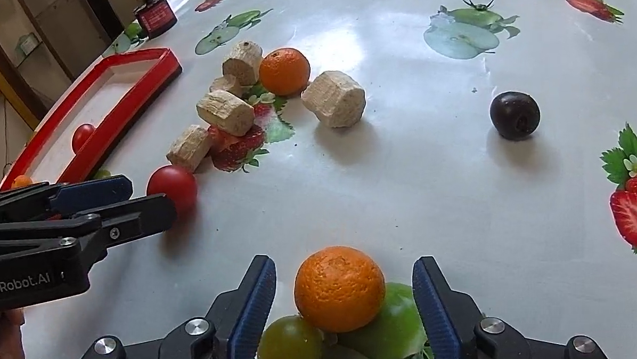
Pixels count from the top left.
Suppose the red tomato at [169, 180] and the green grape at [291, 344] traded spots. Would the red tomato at [169, 180] then be nearer the camera than the green grape at [291, 344]?
(A) yes
(B) no

(A)

Left or right: which direction should I push the red tomato at [169, 180] to widen its gap from the photo's centre line?
(A) left
(B) right

(A)

If this photo were rotated 180 degrees, would the small dark fruit at [515, 116] end up right of centre?
(A) no
(B) yes

(A)

If you crop this photo a little at a time from the top edge, which of the small dark fruit at [515, 116] or the red tomato at [169, 180] gets cut off first?
(A) the red tomato
(B) the small dark fruit

(B)

To guard the green grape at [291, 344] against a sideways collision with the red tomato at [169, 180], on which side of the green grape at [291, 344] should a bumper go, right or left?
(A) right
(B) left

(B)

If the small dark fruit at [515, 116] is going to bump into the larger orange at [338, 281] by moving sideways, it has to move which way in the picture, left or right?
(A) right
(B) left

(B)

